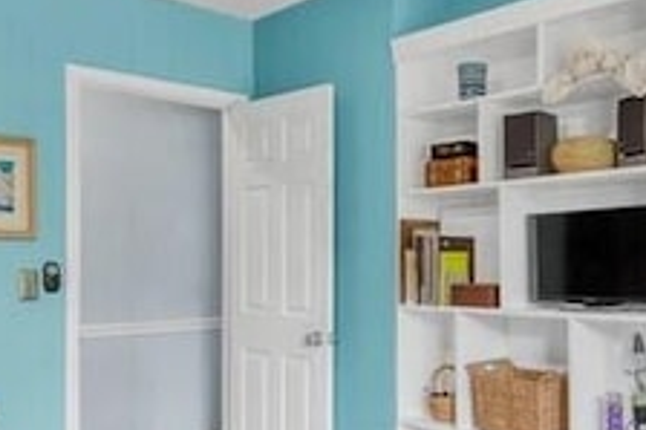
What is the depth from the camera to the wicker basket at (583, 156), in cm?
290.6
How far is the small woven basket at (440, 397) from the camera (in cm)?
352.5
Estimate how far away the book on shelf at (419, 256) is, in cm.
350.2
